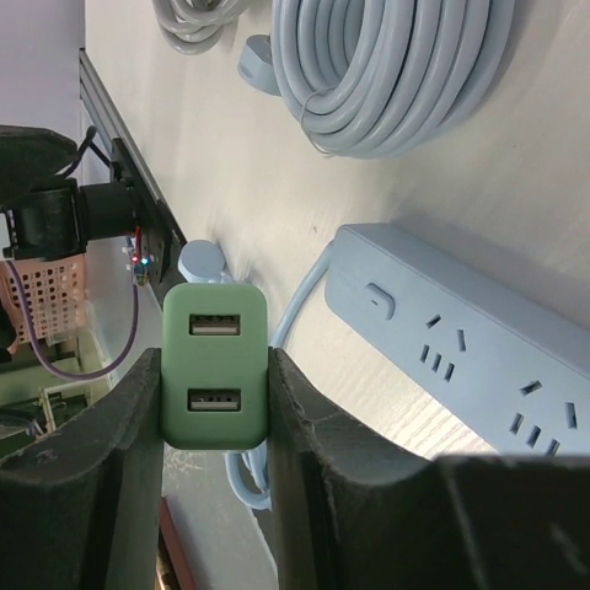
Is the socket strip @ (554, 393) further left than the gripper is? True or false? False
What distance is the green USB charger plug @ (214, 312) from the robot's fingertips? Approx. 0.025 meters
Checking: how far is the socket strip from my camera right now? Approx. 0.158 meters
